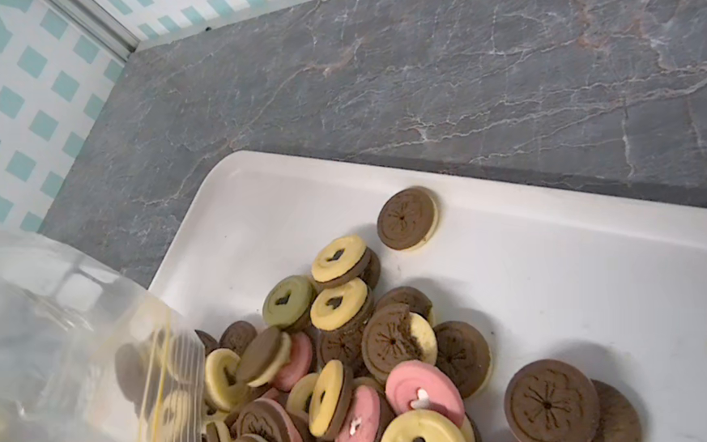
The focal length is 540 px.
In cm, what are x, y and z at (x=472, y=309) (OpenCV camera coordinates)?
(4.9, 3.6, 24.4)

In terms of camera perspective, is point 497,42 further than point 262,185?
No

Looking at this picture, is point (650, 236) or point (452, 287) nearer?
point (650, 236)

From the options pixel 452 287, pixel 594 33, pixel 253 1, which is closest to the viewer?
pixel 452 287

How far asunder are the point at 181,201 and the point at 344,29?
0.184 m

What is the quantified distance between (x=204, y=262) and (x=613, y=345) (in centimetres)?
26.3

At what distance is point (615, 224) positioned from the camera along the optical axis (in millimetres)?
226

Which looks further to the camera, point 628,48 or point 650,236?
point 628,48

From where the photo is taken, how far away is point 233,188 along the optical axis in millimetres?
399

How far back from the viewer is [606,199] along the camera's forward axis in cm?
22.5

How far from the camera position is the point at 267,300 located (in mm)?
297

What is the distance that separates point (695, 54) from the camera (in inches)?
9.59

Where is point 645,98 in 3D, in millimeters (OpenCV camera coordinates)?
(119, -47, 248)

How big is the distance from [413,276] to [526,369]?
77mm

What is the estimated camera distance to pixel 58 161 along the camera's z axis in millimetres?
711

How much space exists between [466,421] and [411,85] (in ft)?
0.643

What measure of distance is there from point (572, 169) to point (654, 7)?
8.0 cm

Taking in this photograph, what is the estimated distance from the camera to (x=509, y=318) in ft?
0.764

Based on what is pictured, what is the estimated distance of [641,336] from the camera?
20.3cm

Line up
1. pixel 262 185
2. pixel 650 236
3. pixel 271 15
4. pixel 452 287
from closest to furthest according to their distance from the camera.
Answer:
pixel 650 236
pixel 452 287
pixel 262 185
pixel 271 15

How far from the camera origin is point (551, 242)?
23.8 cm

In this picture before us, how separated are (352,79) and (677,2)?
0.183m

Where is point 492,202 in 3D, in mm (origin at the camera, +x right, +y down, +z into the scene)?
(61, -8, 261)
